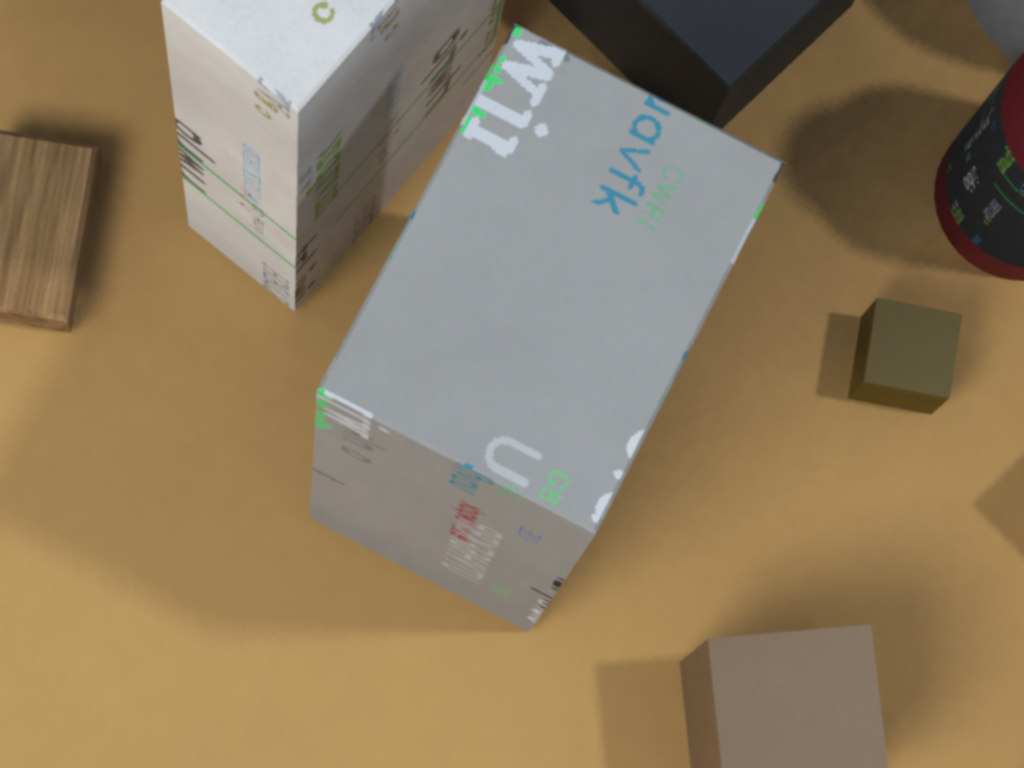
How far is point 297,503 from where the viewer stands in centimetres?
79.9

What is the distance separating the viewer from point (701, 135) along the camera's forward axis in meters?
0.64

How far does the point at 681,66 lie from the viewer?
2.577 feet

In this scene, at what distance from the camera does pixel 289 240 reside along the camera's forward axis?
0.74 meters

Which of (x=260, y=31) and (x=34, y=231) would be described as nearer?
(x=260, y=31)

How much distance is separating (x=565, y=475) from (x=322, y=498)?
142 mm

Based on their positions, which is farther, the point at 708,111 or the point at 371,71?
the point at 708,111

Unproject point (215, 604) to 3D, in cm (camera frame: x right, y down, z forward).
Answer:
(-7.8, 5.8, 79.2)

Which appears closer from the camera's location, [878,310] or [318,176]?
[318,176]

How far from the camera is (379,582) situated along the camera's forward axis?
79.6 cm

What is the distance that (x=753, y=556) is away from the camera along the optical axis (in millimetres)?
805

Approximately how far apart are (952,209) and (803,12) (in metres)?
0.07

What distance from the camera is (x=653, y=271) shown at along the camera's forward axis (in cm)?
63.7

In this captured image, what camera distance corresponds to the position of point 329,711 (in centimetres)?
78.9

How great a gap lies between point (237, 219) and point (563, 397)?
0.16 metres

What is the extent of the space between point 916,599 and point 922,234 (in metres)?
0.10

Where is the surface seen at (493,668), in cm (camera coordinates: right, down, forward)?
(-0.5, 7.5, 79.4)

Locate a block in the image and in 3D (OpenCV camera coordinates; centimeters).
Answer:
(905, 356), at (10.4, -0.7, 79.5)
